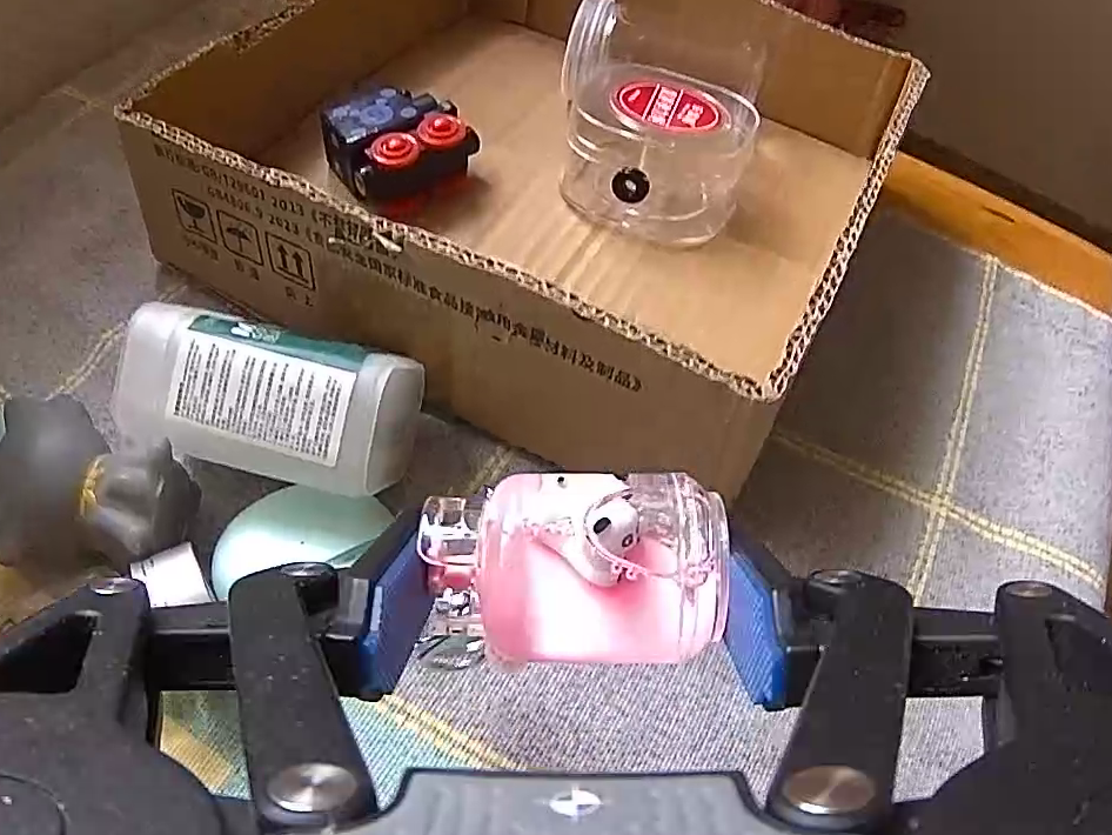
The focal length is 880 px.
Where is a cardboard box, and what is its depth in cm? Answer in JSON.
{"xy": [600, 349], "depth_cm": 24.1}
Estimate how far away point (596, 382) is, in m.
0.25
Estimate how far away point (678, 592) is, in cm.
12.2
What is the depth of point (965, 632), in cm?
8.8
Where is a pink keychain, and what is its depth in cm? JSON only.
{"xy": [560, 567], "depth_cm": 12.2}
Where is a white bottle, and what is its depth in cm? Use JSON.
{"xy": [240, 393], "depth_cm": 23.2}
